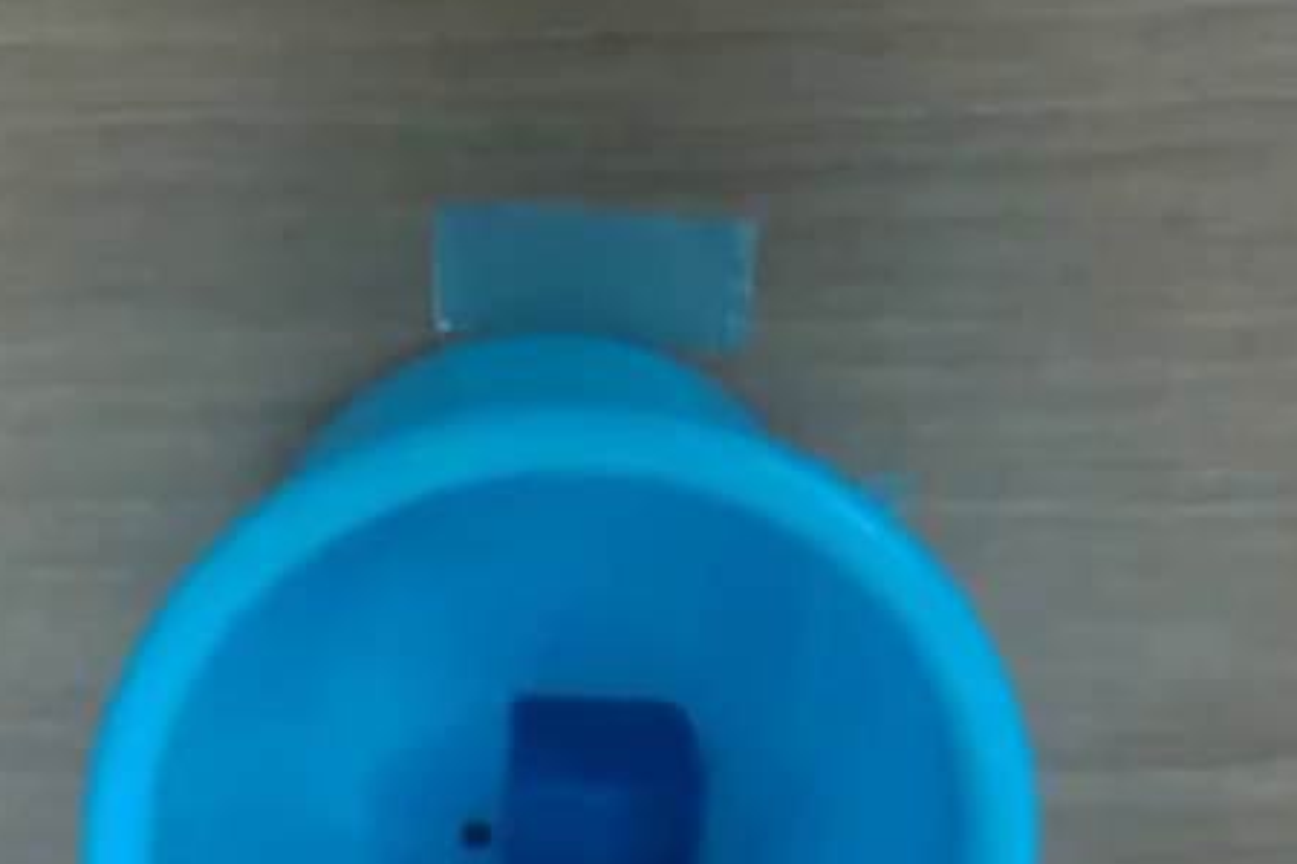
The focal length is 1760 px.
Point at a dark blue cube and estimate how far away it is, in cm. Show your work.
Location: (602, 781)
Edges: (501, 820), (700, 833)
Apparent span = √((700 − 501)² + (833 − 820)²) = 199 px
True span ≈ 2.6 cm
Distance from the camera = focal length × true span ÷ apparent span = 1760 × 2.6 ÷ 199 = 23.0 cm
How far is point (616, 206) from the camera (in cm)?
23.9
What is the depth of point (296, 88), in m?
0.235
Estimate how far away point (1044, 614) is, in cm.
25.7
